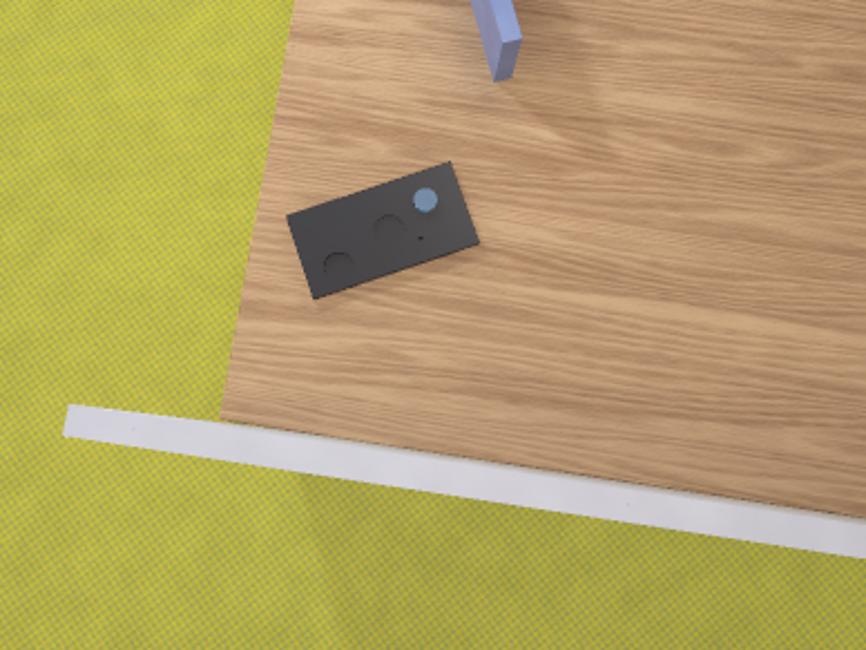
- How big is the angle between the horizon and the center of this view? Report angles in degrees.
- ~83°
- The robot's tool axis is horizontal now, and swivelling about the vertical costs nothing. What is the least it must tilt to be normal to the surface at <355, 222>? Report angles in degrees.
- ~90°
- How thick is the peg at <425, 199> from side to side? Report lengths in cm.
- ~2.5cm
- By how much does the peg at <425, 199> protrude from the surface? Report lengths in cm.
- ~1.0cm
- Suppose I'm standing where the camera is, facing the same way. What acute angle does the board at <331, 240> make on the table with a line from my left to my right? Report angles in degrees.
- ~19°
